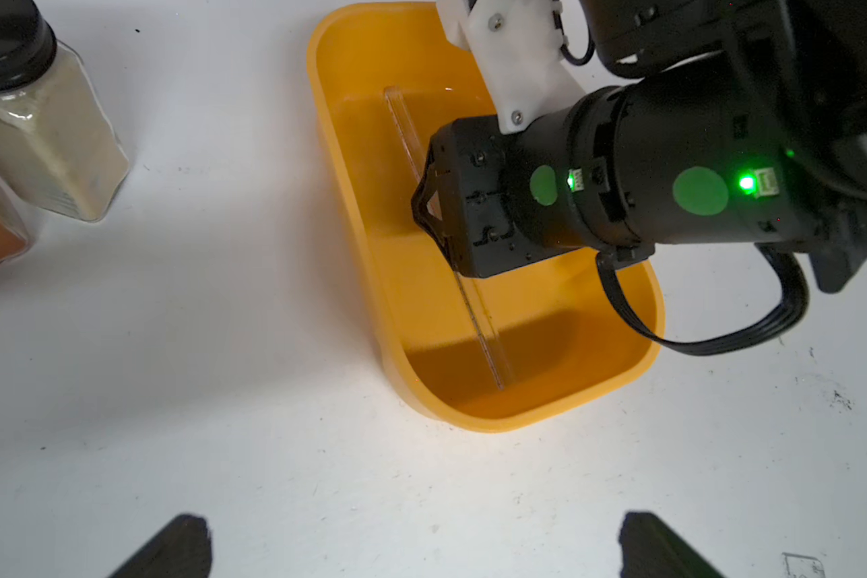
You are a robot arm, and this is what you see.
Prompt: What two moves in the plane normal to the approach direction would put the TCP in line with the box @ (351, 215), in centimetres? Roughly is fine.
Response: The move is 3 cm to the left and 1 cm up.

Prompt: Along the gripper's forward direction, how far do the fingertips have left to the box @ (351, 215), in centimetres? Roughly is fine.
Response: About 15 cm.

